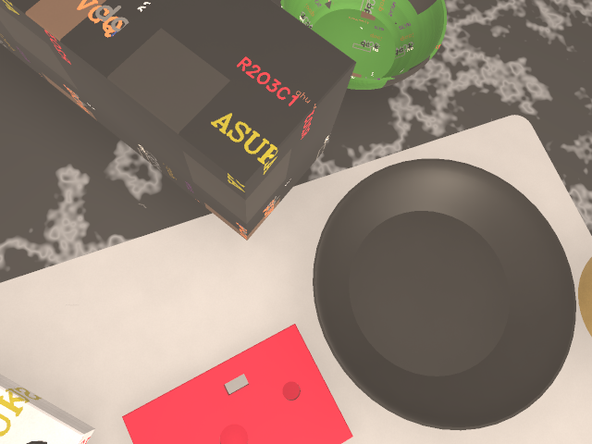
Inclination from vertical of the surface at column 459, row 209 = 54°
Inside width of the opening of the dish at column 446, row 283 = 0.15 m
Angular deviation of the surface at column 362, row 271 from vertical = 90°
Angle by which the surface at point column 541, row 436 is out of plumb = 90°
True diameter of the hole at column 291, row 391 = 0.01 m
